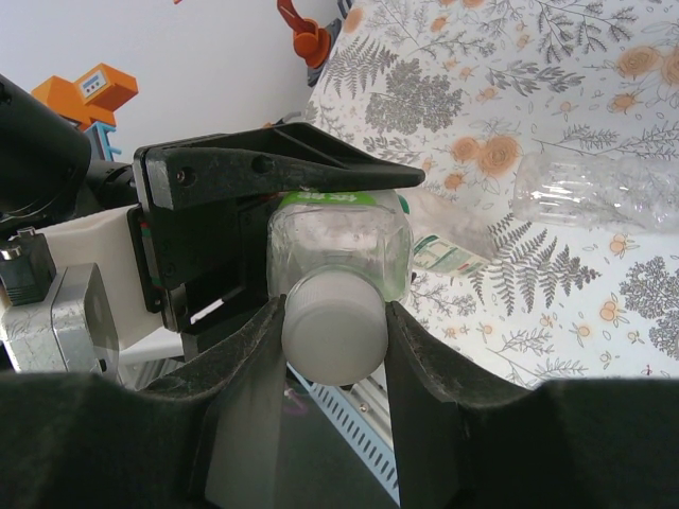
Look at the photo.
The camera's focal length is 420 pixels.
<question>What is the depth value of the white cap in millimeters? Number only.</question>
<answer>125</answer>
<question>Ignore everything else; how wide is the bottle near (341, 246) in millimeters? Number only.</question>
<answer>59</answer>
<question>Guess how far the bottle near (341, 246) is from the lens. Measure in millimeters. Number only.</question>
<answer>160</answer>
